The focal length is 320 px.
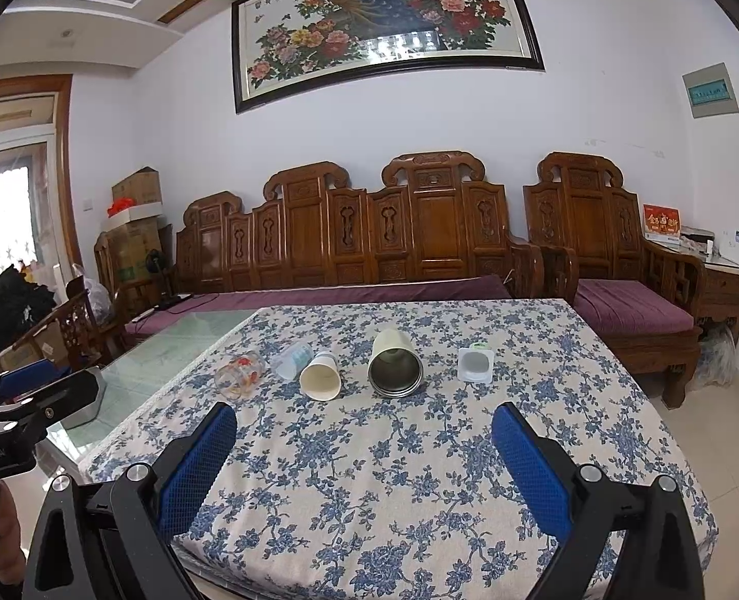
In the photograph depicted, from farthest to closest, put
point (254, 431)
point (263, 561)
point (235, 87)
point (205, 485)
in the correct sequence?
point (235, 87) → point (254, 431) → point (263, 561) → point (205, 485)

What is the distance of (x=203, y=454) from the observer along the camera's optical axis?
81mm

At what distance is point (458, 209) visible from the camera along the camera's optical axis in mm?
1476

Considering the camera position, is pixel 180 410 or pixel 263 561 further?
pixel 180 410

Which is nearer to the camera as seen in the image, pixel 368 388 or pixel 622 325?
pixel 368 388

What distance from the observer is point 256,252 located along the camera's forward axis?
179.0cm

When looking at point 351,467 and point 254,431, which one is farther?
point 254,431

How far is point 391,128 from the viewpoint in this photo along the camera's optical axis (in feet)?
4.894

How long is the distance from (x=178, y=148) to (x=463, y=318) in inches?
88.43

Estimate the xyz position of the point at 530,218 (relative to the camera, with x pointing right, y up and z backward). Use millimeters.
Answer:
(805, 419, -1405)

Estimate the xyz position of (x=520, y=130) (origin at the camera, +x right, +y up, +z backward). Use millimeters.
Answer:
(780, 888, -1326)

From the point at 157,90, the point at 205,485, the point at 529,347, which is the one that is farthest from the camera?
the point at 157,90

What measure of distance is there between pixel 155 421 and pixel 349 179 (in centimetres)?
148.4

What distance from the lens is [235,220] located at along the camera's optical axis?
1.812 metres

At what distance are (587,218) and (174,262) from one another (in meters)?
2.645

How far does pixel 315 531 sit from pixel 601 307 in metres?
1.125

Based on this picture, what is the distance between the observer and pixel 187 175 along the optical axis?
6.084 feet

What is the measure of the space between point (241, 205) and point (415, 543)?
1.970m

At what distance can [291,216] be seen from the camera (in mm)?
1710

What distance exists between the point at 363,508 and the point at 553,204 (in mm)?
1575

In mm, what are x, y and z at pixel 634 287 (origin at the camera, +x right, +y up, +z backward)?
(1236, 79, -1089)

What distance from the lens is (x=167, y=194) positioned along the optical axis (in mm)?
1939

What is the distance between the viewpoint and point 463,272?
1491mm
